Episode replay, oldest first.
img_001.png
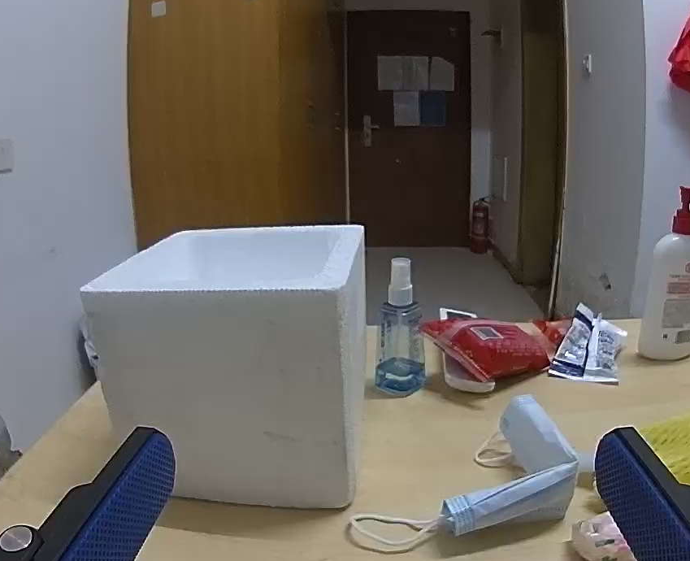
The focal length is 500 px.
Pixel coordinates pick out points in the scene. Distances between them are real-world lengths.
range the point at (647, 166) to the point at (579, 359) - 1.35 m
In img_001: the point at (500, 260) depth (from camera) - 3.77 m
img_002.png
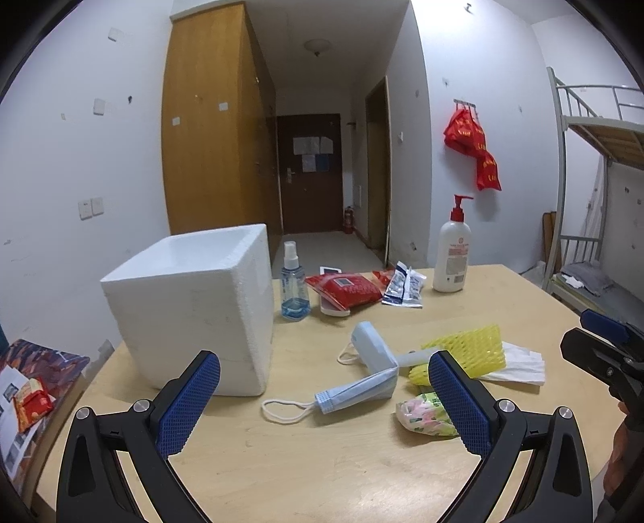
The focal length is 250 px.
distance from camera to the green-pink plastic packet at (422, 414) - 0.20 m
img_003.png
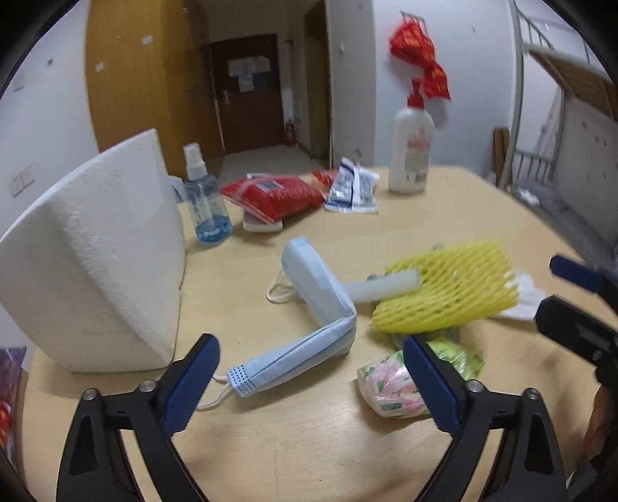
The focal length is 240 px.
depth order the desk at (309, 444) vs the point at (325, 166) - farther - the point at (325, 166)
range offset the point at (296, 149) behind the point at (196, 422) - 3.18 m
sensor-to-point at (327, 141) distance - 2.67 m
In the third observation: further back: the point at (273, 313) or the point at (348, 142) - the point at (348, 142)
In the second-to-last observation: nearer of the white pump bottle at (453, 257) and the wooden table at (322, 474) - the wooden table
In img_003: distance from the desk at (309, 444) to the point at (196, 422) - 0.08 m
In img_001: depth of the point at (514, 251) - 3.31 m
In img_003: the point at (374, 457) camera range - 0.11 m
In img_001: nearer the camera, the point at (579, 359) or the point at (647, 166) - the point at (579, 359)
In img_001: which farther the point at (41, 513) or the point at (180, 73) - the point at (180, 73)
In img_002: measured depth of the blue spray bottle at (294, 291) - 0.40 m
